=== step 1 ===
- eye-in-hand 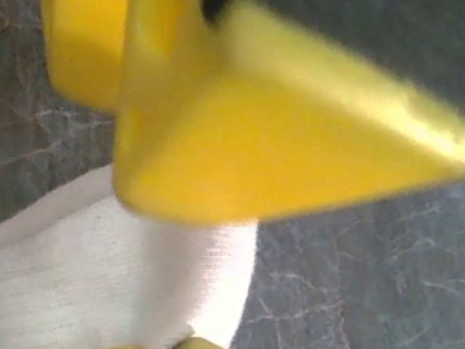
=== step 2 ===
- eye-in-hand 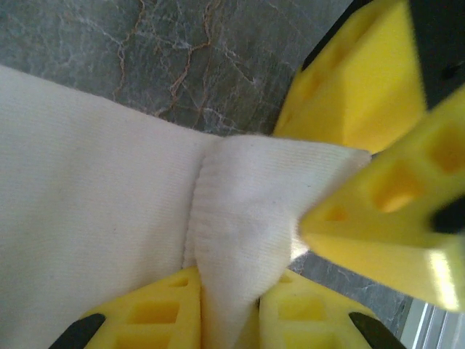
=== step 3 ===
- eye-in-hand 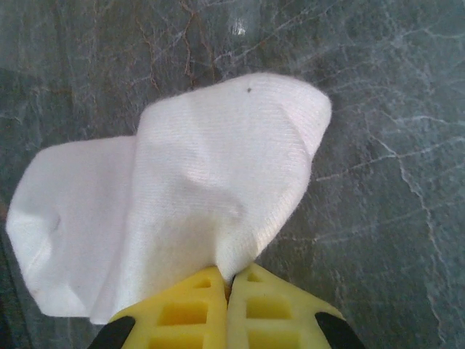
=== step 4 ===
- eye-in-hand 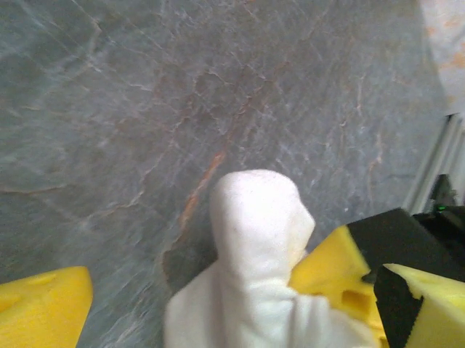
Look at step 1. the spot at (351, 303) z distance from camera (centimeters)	16
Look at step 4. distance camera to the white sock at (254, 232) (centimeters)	12
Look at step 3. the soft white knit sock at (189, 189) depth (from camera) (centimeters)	8
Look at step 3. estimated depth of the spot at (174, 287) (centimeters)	8
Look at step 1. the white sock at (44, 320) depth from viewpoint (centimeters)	10
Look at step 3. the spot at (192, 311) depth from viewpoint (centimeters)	7
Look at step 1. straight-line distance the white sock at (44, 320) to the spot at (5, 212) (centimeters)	3
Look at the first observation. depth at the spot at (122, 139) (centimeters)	7
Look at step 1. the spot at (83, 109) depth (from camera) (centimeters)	14
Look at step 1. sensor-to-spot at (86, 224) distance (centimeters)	11
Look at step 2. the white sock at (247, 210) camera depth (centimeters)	7
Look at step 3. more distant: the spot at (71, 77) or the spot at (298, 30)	spot at (71, 77)
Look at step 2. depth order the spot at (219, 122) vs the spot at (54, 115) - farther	spot at (219, 122)
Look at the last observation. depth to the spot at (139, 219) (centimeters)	15
